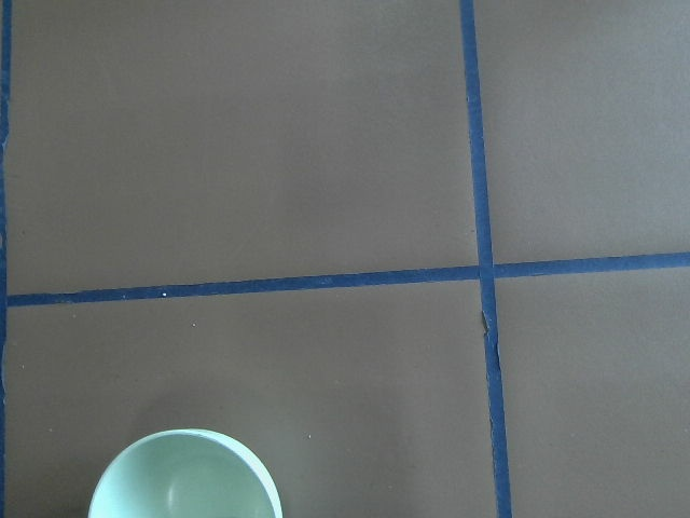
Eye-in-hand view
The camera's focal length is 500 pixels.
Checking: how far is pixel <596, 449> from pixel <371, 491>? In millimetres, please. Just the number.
162
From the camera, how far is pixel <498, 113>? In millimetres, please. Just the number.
372
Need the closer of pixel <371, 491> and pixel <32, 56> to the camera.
pixel <371, 491>
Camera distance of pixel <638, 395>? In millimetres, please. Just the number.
346
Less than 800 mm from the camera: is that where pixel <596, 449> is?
Yes
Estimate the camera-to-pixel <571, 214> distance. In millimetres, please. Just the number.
360
